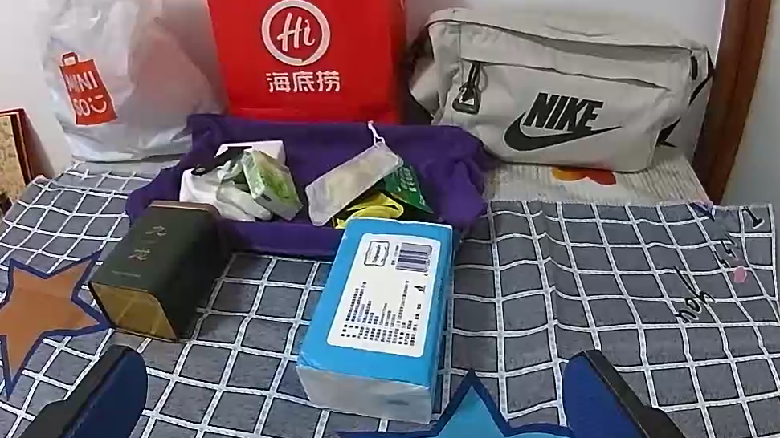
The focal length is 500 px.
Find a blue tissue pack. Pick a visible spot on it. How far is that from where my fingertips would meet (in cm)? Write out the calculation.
Where the fingertips would meet: at (360, 346), depth ≈ 12.9 cm
Blue tissue pack: at (374, 338), depth ≈ 32.0 cm
Ahead = object depth − fingertip depth = 32.0 − 12.9 = 19.1 cm
Right of the fingertips ≈ 1.1 cm
Down from the fingertips ≈ 4.9 cm
Total distance = √(ahead² + right² + down²) = √(19.1² + 1.1² + 4.9²) = 19.7 cm
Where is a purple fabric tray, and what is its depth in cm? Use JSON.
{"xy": [450, 161], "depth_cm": 54.1}
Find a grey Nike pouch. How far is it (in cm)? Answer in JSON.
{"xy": [570, 89], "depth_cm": 51.8}
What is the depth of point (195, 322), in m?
0.41
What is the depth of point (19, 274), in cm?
46.6
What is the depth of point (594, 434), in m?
0.09
